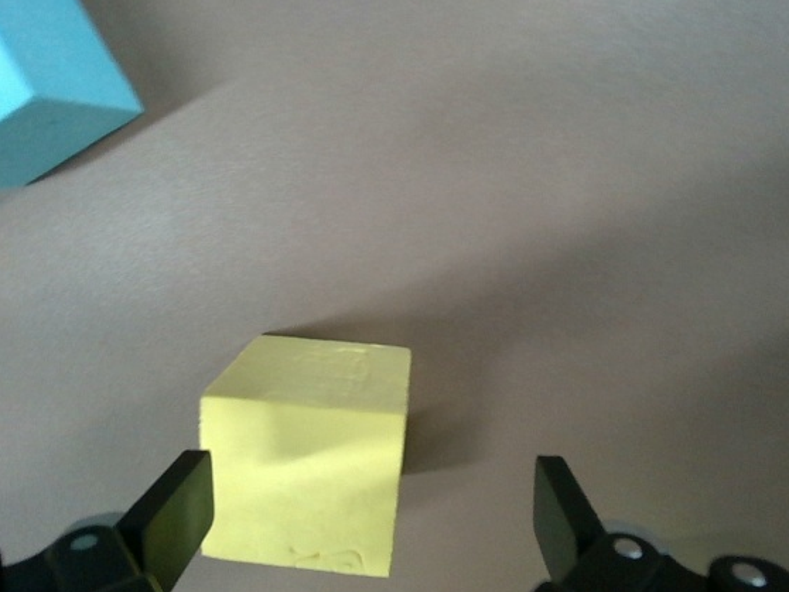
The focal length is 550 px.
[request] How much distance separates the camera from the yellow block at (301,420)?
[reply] 0.17 meters
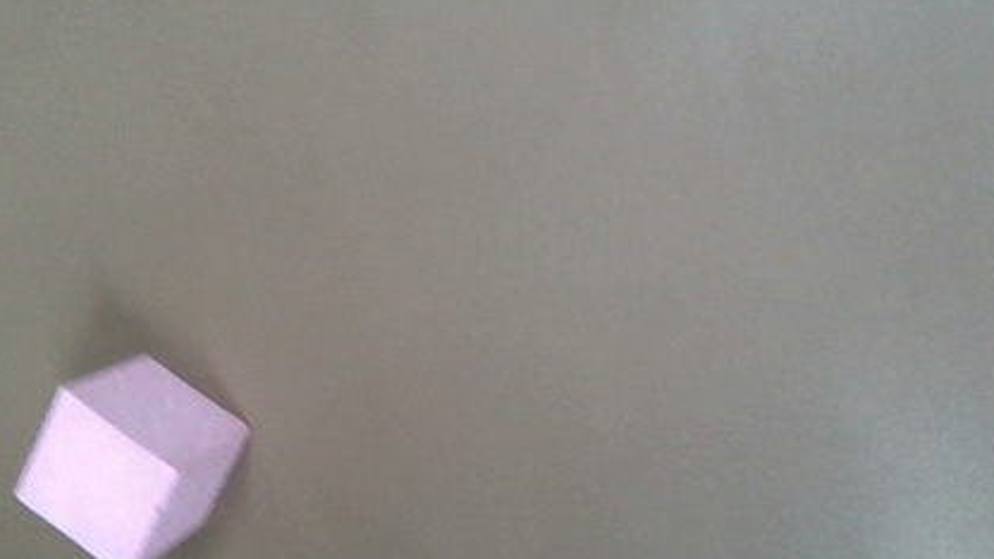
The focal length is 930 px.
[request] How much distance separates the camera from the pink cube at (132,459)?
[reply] 0.39 meters
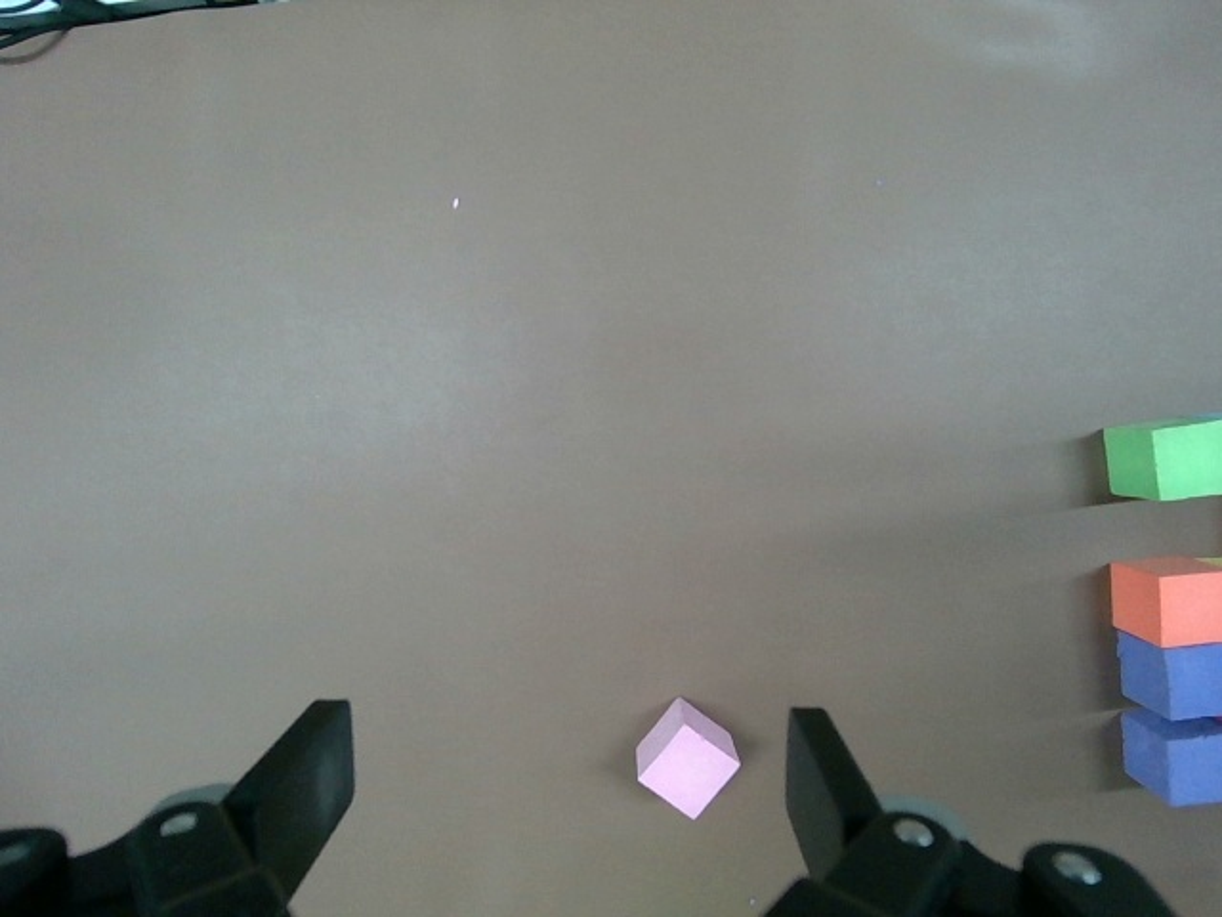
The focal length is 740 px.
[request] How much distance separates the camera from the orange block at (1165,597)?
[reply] 0.60 meters
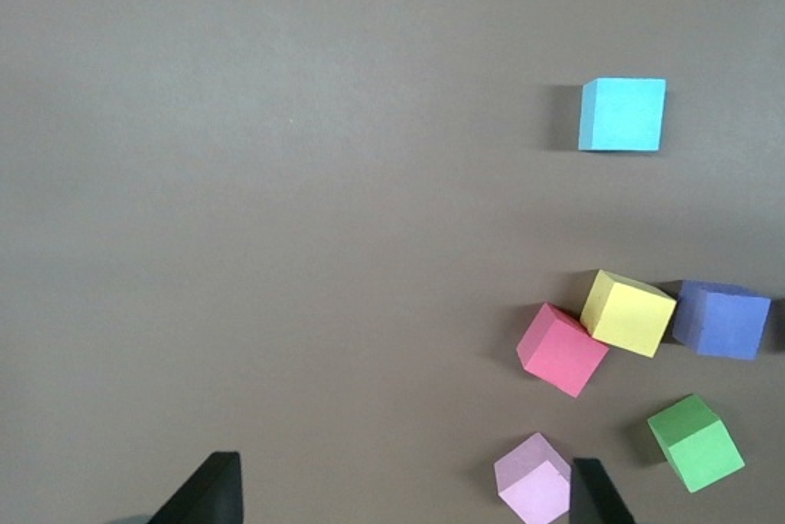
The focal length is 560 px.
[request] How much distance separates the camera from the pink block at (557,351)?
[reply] 0.54 meters
